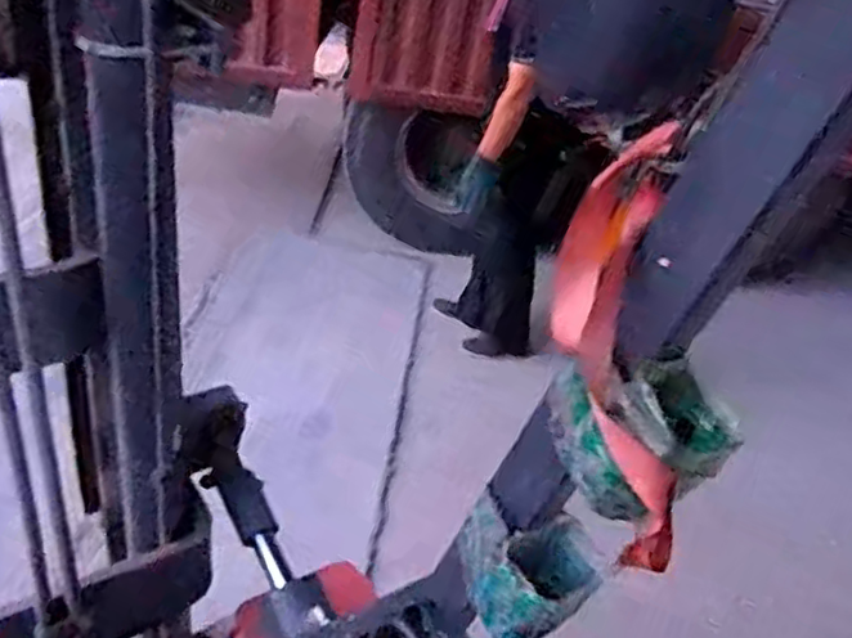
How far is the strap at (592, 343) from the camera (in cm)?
56.5
